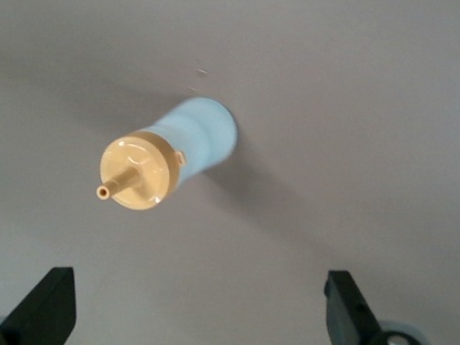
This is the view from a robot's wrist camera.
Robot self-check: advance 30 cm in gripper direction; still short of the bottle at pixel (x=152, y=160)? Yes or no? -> no
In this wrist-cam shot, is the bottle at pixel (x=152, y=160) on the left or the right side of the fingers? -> left
